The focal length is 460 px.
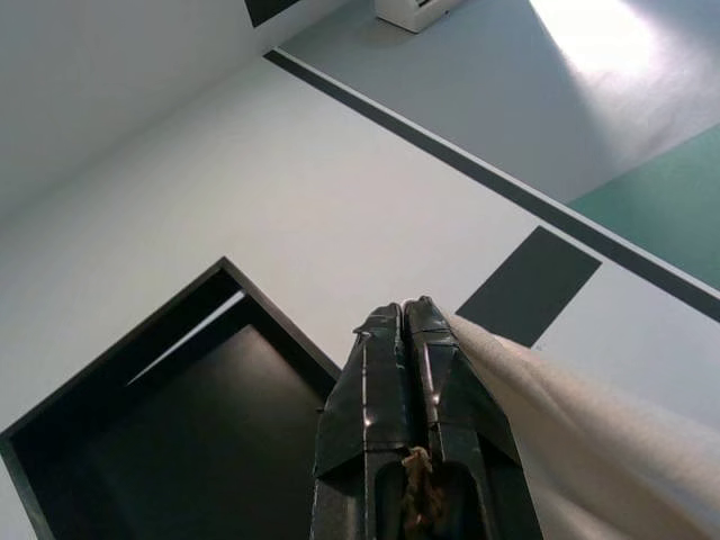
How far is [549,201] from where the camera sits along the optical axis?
1391mm

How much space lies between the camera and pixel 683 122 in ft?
4.788

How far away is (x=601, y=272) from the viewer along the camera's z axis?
1.235 metres

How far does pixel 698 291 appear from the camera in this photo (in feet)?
3.834

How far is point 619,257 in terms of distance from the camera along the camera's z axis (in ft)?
4.097

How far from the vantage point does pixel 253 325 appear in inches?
53.88

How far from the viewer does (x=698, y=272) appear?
47.16 inches

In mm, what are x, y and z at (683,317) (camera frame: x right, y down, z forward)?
(818, 147, 1139)

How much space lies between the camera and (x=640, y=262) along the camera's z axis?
1231 mm

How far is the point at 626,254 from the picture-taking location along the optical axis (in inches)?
49.26
